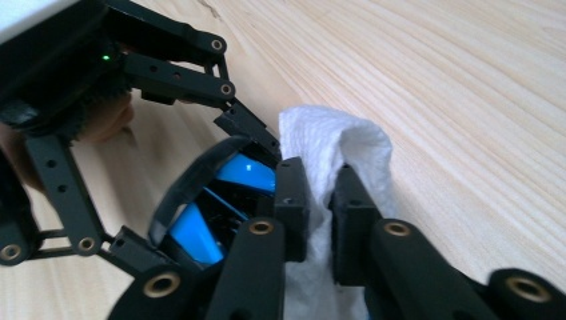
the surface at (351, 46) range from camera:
20.7 cm
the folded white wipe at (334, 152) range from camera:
8.8 cm
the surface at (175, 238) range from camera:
12.5 cm
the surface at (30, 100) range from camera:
10.2 cm
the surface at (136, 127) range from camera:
20.3 cm
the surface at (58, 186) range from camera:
10.8 cm
